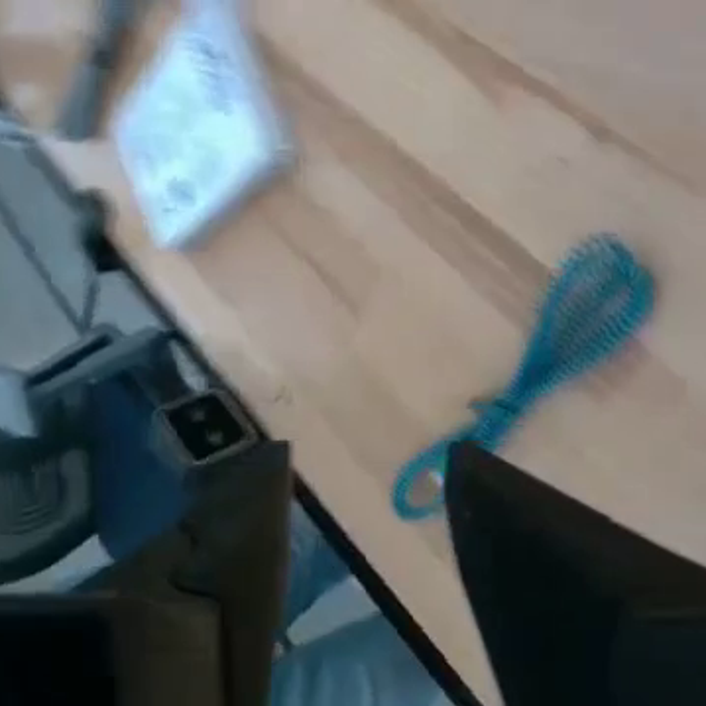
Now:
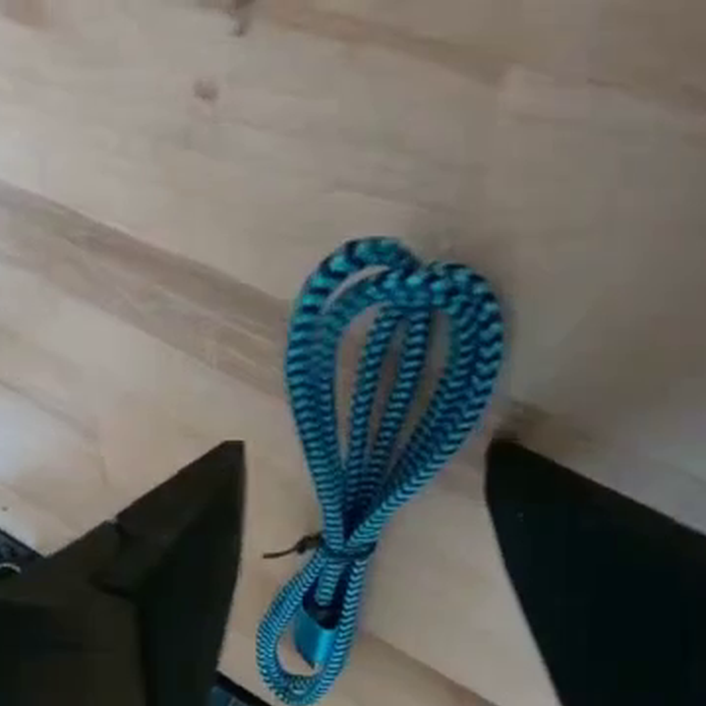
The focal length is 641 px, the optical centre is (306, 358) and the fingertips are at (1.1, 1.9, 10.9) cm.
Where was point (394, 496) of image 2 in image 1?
[546, 383]
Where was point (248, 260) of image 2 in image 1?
[534, 238]
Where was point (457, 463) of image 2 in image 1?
[591, 371]
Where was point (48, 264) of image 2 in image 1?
[406, 206]
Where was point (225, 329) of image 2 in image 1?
[499, 271]
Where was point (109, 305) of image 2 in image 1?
[431, 240]
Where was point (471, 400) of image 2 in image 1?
[616, 335]
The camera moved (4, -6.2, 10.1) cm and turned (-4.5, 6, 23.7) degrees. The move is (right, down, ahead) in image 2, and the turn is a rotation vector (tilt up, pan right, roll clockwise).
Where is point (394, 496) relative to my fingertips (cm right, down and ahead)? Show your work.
Match in image 1: (546, 383)
Lens distortion: small
With the camera's turn undone = (546, 383) rotated by (4.5, -6, -23.7) degrees = (455, 251)
Disparity in y = 251 - 496 = -245 px
Pixels from centre = 251 - 358 = -107 px
Depth = (focal length * move down - pixels from centre * move ahead) / disparity = (641 * (-6.2) - (-107) * 10.1) / (-245) = (-3974.2 - (-1080.7)) / (-245) = -2893.5 / (-245) = 11.8 cm
Right of the camera = (x - centre x) * depth / focal length = (394 - 306) * 11.8 / 641 = 1.6 cm
Down from the camera = (y - centre y) * depth / focal length = (496 - 358) * 11.8 / 641 = 2.5 cm
From the fingertips = (right, down, depth) - fingertips = (1.6, 2.5, 11.8) - (1.1, 1.9, 10.9) = (0.5, 0.6, 0.9) cm
Is that point where the fingertips would close? maybe
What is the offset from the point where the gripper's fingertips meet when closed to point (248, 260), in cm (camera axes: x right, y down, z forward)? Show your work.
Match in image 1: (534, 238)
Lens distortion: small
With the camera's turn undone = (534, 238) rotated by (4.5, -6, -23.7) degrees = (390, 122)
Disparity in x = 390 - 248 = 142 px
Pixels from centre = 390 - 306 = 84 px
Depth = (focal length * move right - pixels from centre * move ahead) / disparity = (641 * 4 - 84 * 10.1) / 142 = (2564 - 848.4) / 142 = 1715.6 / 142 = 12.1 cm
Right of the camera = (x - centre x) * depth / focal length = (248 - 306) * 12.1 / 641 = -1.1 cm
Down from the camera = (y - centre y) * depth / focal length = (260 - 358) * 12.1 / 641 = -1.8 cm
From the fingertips = (right, down, depth) - fingertips = (-1.1, -1.8, 12.1) - (1.1, 1.9, 10.9) = (-2.2, -3.7, 1.2) cm
Is that point where the fingertips would close? no
